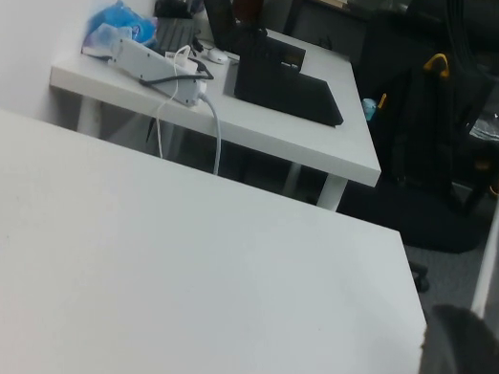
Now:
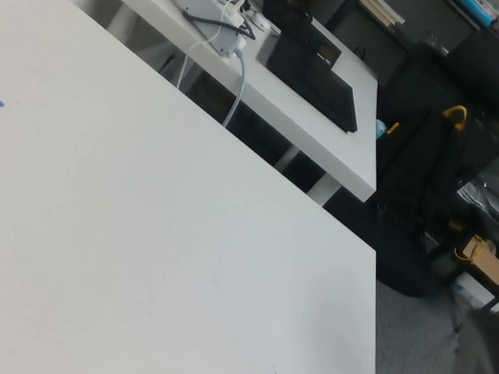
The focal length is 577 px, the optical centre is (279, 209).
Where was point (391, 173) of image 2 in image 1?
[398, 143]
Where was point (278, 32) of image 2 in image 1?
[237, 58]
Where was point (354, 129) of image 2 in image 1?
[340, 121]
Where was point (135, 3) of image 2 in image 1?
[93, 91]
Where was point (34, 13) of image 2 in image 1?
[3, 143]
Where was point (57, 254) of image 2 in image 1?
[93, 362]
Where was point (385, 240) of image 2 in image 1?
[417, 209]
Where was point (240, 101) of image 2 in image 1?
[222, 141]
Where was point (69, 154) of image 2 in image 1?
[75, 262]
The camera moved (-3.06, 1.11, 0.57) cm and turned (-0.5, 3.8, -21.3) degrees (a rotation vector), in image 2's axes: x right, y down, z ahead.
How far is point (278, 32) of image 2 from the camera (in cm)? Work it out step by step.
In image 1: (237, 58)
Lens distortion: small
Corrected for the turn = (237, 58) rotated by (0.5, -3.8, 21.3) degrees = (258, 40)
Disparity in x = 258 - 278 = -20 px
Pixels from centre = 258 - 279 = -21 px
Depth = (focal length * move right - pixels from centre * move ahead) / disparity = (577 * (-3.06) - (-21) * 0.57) / (-20) = (-1765.62 - (-11.97)) / (-20) = -1753.65 / (-20) = 87.7 cm
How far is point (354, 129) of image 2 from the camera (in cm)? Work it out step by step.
In image 1: (340, 121)
Lens distortion: small
Corrected for the turn = (340, 121) rotated by (0.5, -3.8, 21.3) degrees = (331, 138)
Disparity in x = 331 - 354 = -23 px
Pixels from centre = 331 - 279 = 52 px
Depth = (focal length * move right - pixels from centre * move ahead) / disparity = (577 * (-3.06) - 52 * 0.57) / (-23) = (-1765.62 - 29.64) / (-23) = -1795.26 / (-23) = 78.1 cm
